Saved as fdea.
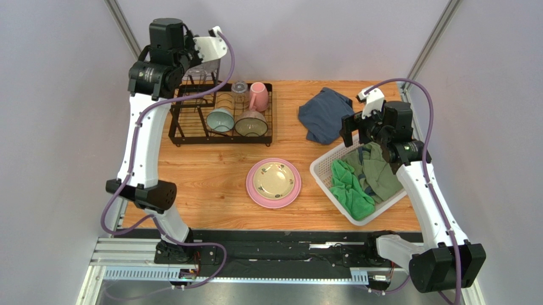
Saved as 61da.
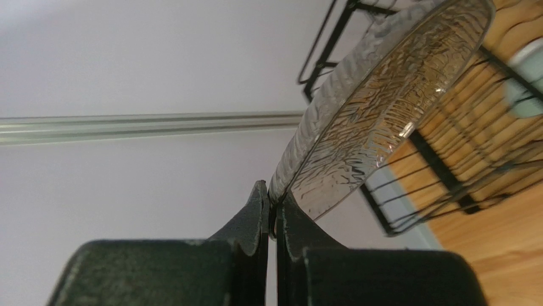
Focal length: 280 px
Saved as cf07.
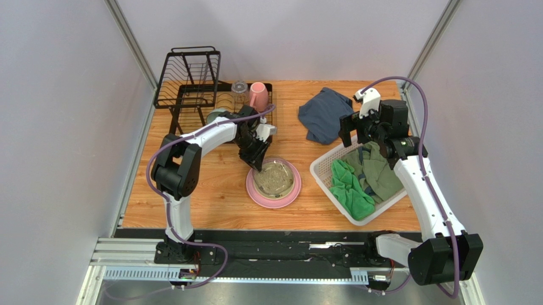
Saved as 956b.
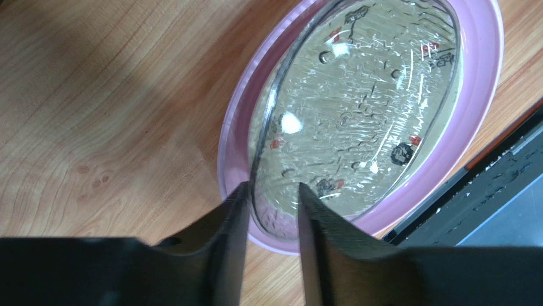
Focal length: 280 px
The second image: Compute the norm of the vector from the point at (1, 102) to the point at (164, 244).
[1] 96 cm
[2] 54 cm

2

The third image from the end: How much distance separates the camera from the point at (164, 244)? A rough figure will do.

3 cm

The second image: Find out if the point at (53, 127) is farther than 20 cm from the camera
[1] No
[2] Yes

2

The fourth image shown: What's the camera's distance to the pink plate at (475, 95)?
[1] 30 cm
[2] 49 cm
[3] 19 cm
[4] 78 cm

3

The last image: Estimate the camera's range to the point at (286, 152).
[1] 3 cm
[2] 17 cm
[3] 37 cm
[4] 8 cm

2

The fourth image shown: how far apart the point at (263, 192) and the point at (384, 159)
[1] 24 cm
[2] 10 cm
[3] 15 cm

2

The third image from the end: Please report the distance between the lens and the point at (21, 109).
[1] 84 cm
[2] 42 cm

2

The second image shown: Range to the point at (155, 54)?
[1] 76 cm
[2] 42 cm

2

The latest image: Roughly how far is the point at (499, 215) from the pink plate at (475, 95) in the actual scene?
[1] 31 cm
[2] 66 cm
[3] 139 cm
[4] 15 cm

1

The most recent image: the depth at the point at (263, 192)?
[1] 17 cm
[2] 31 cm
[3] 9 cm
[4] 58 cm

1

